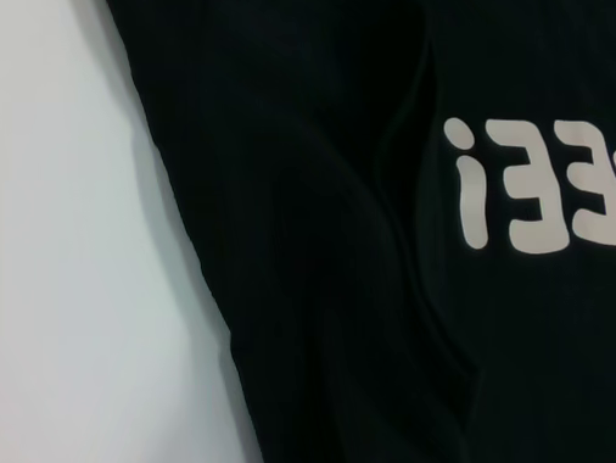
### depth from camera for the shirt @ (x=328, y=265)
20.7 cm.

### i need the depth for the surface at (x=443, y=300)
24.6 cm.

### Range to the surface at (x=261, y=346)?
20.2 cm.

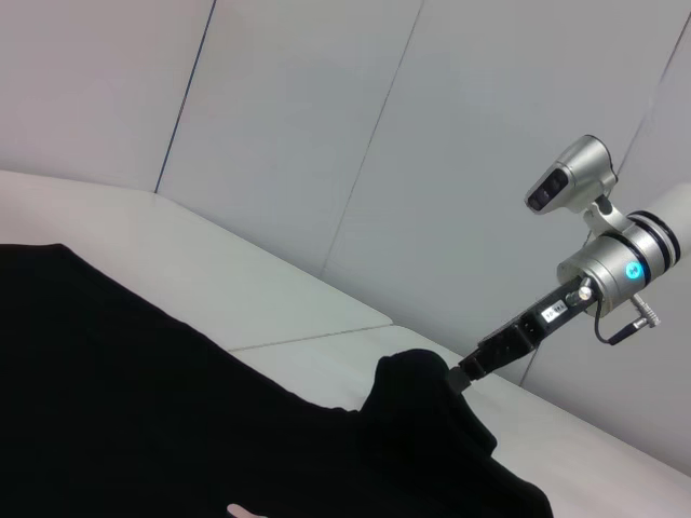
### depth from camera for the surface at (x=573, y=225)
92.4 cm.

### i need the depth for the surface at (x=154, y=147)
119.2 cm.

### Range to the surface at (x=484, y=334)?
98.8 cm.

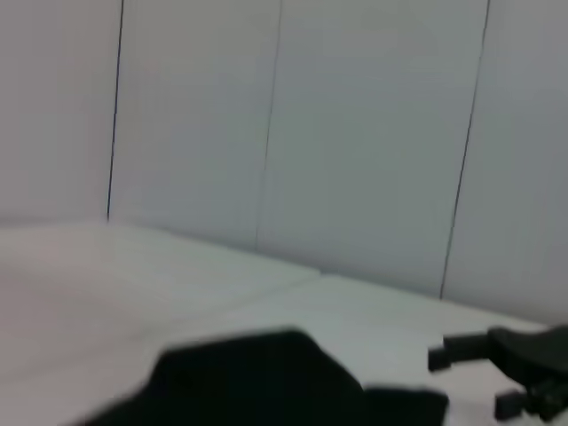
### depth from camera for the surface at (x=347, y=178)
97.4 cm.

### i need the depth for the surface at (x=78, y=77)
109.8 cm.

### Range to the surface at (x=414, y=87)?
90.3 cm.

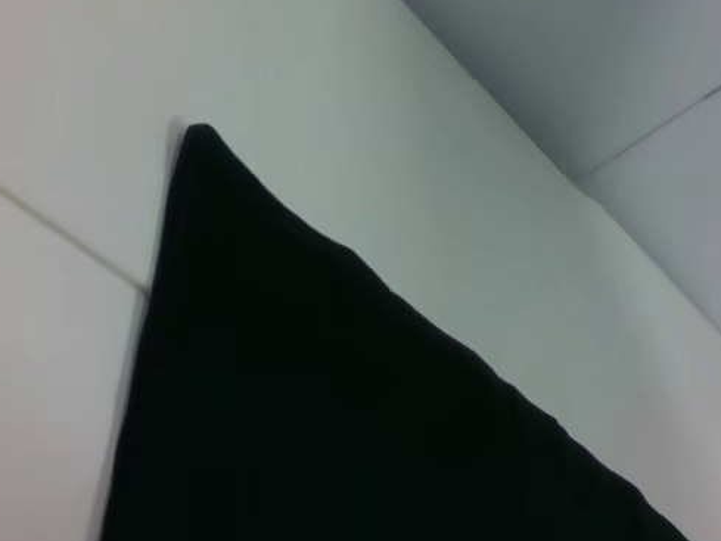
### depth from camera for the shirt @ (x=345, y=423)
37.6 cm.

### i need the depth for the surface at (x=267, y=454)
32.5 cm.

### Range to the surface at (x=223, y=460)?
30.4 cm.

